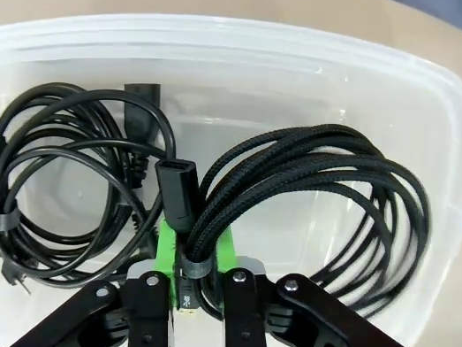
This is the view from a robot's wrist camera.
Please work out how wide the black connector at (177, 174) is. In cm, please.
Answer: 1.4 cm
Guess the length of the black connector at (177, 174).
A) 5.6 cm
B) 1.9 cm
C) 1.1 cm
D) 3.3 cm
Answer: D) 3.3 cm
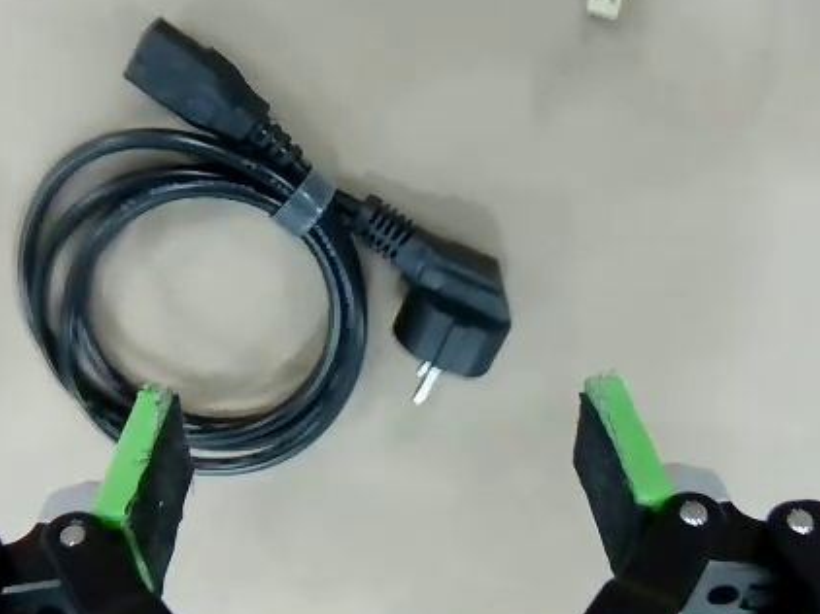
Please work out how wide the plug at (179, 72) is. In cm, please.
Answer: 2.3 cm
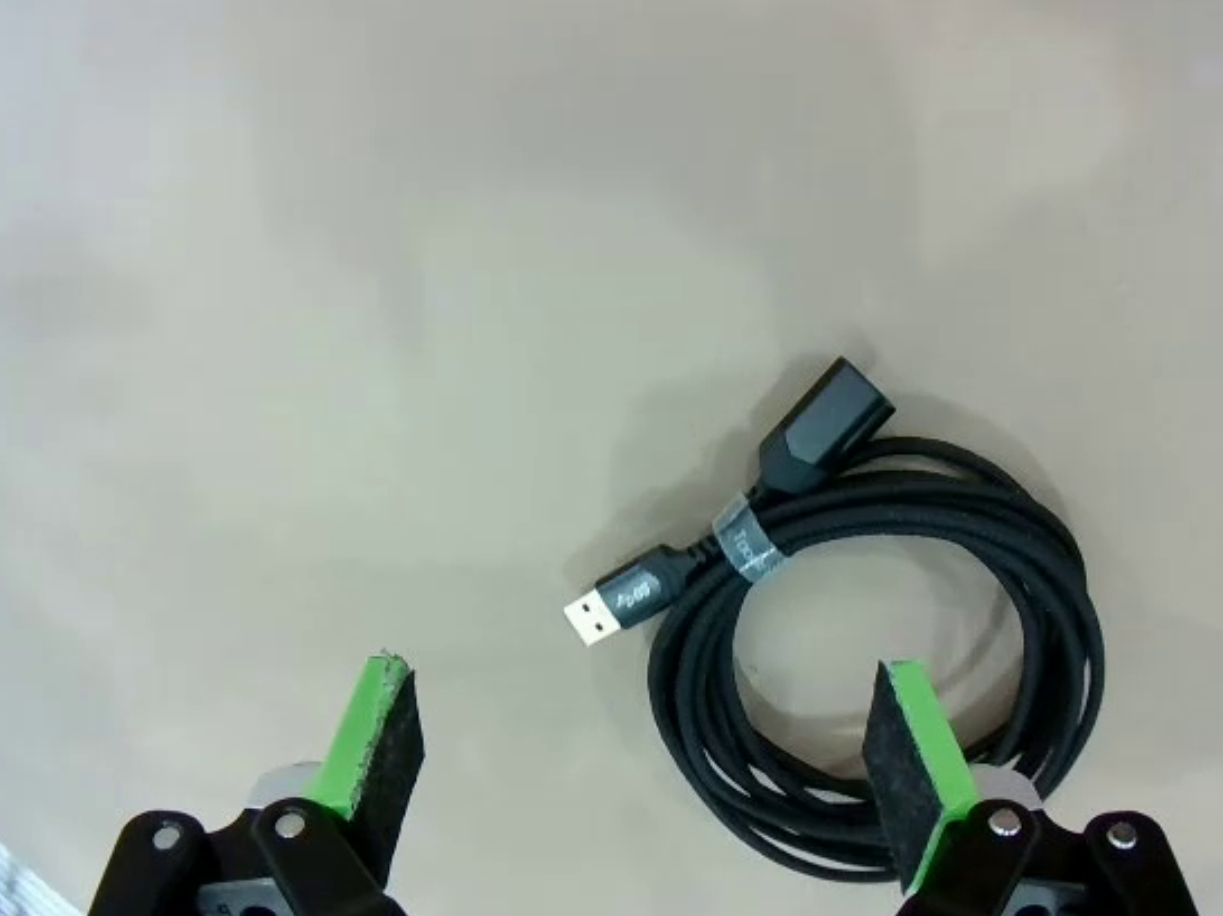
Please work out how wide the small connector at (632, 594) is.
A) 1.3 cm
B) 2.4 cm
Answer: A) 1.3 cm
